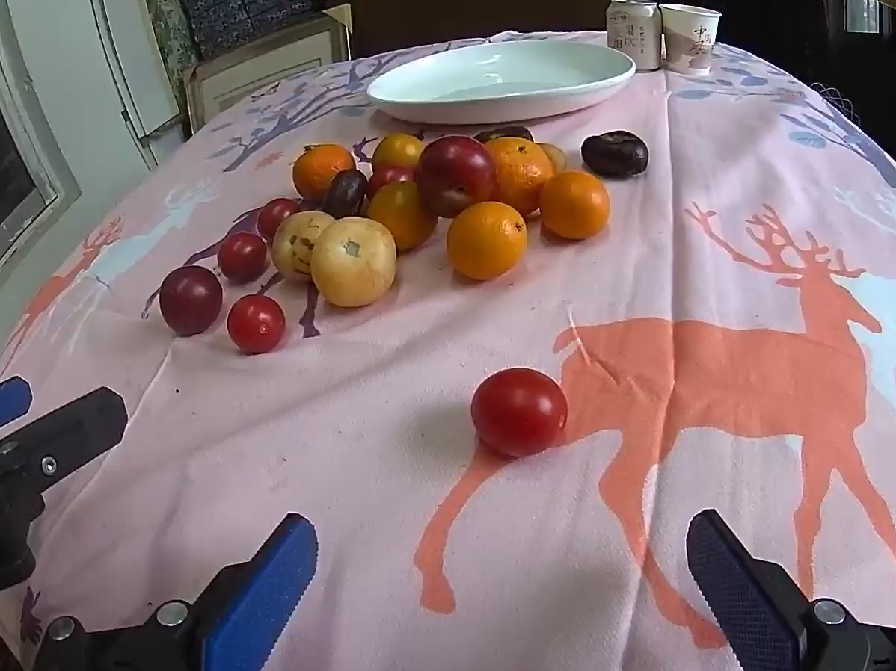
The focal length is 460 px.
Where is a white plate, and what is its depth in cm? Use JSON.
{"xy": [524, 78], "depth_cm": 40.4}
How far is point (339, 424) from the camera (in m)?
0.164
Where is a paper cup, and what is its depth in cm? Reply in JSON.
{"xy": [690, 27], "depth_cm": 35.8}
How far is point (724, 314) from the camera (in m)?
0.183
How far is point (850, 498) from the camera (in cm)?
12.3
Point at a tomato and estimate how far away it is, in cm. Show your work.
Position in the image: (520, 408)
Endpoints: (471, 412), (567, 412)
Apparent span = 567 - 471 = 96 px
Actual span ≈ 3.0 cm
Distance = focal length × actual span / apparent span = 460 × 3.0 / 96 = 14.4 cm
